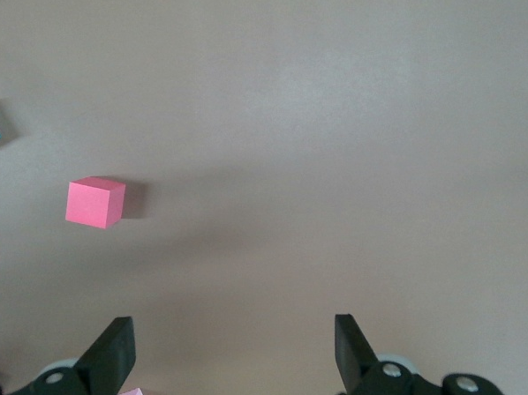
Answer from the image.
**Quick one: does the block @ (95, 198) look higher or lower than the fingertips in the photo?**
Higher

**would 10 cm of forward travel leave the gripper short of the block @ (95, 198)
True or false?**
True

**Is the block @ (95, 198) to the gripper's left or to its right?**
Left

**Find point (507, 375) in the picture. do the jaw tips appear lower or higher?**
Higher

